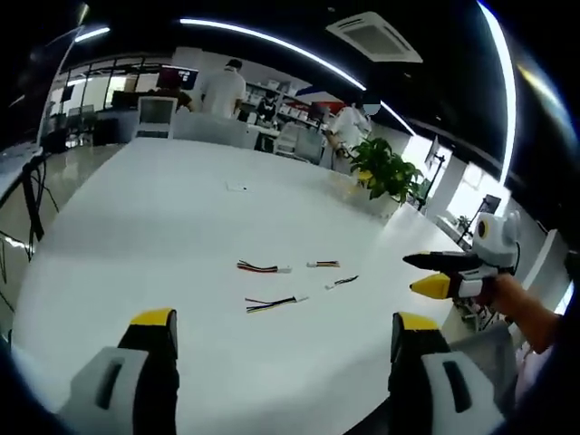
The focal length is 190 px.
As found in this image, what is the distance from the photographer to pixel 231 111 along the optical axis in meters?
2.14

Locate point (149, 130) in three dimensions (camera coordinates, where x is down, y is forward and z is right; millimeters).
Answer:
(-985, 1434, -1467)

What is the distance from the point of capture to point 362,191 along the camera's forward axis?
77.7cm

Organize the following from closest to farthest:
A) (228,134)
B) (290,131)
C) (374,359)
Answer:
(374,359) → (228,134) → (290,131)

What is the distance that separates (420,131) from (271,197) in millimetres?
6457

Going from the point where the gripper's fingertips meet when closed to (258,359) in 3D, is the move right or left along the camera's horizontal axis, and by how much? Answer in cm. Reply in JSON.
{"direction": "left", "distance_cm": 3.1}

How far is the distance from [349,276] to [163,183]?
1.664ft

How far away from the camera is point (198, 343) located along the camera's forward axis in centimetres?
16.6

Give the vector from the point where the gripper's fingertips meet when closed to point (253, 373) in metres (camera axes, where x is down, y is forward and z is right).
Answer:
(0.113, 0.035, -0.036)

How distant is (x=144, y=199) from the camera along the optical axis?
1.105 feet

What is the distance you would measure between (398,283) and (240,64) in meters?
2.98

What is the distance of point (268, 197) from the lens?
55.9cm

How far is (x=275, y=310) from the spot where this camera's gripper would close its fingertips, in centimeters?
14.2

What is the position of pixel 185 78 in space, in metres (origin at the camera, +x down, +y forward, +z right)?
(-2.367, 2.071, -1.668)

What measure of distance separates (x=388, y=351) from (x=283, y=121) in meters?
6.16

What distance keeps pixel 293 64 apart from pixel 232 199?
19.611ft

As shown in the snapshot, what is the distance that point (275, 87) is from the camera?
4736 millimetres

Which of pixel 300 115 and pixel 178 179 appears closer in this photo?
pixel 178 179

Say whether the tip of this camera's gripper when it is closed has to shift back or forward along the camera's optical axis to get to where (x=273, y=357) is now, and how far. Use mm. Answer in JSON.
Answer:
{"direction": "forward", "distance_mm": 61}

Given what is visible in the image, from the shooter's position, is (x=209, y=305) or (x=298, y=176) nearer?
(x=209, y=305)

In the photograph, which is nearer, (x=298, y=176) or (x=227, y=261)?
(x=227, y=261)

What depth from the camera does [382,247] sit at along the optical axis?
21.35 inches

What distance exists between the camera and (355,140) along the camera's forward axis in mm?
1446

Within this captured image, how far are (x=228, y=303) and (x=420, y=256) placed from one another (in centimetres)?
28.9

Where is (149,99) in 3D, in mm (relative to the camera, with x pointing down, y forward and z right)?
(-1286, 1240, -1429)

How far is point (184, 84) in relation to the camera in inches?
84.05

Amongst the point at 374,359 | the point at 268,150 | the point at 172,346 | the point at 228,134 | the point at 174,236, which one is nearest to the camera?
the point at 172,346
